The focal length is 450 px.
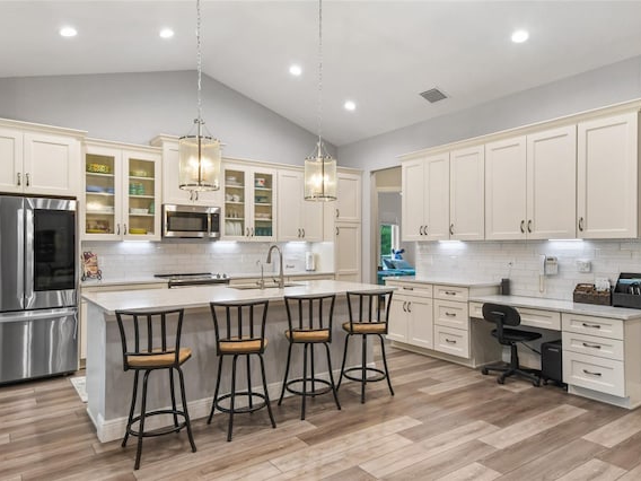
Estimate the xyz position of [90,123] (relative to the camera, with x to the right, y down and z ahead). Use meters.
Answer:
(-2.88, -1.46, 5.49)

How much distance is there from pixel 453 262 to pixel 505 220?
1.14m

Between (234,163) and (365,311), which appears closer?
(365,311)

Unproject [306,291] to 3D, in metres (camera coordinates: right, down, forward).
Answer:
(-0.13, 0.46, 4.01)

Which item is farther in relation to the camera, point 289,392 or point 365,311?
point 365,311

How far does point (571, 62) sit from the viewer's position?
181 inches

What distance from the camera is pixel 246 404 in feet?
12.6

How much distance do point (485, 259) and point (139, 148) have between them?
4.58 meters

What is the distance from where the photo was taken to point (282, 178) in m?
6.85

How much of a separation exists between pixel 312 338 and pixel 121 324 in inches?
59.0

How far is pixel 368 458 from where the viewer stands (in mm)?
2937

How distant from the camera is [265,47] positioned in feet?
17.9

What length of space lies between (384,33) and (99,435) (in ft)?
14.9

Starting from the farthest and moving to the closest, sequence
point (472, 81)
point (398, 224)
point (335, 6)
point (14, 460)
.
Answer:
point (398, 224) > point (472, 81) > point (335, 6) > point (14, 460)

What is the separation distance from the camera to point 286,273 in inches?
269

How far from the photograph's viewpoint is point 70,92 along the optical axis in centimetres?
535

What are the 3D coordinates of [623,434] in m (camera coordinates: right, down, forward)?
(2.26, 1.44, 3.41)

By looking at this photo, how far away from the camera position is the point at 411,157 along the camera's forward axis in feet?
20.2

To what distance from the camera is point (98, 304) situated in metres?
3.15

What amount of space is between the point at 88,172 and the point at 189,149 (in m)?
2.74

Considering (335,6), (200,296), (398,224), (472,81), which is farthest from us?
(398,224)

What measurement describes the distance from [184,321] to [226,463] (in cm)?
115

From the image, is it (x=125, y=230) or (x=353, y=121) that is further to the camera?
(x=353, y=121)
